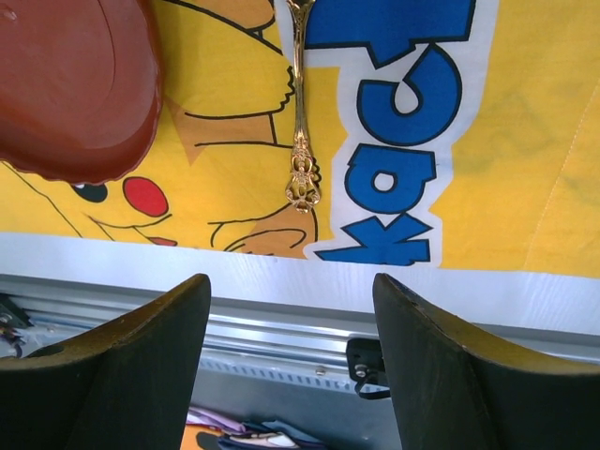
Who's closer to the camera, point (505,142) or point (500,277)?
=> point (505,142)
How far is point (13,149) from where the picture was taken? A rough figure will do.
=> roughly 22cm
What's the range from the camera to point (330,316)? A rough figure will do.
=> roughly 31cm
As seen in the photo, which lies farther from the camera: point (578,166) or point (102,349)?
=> point (578,166)
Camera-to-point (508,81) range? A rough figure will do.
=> roughly 15cm
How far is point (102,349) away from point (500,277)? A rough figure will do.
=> roughly 23cm
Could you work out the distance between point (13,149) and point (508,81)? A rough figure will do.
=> roughly 27cm
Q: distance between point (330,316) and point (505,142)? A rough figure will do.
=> roughly 20cm
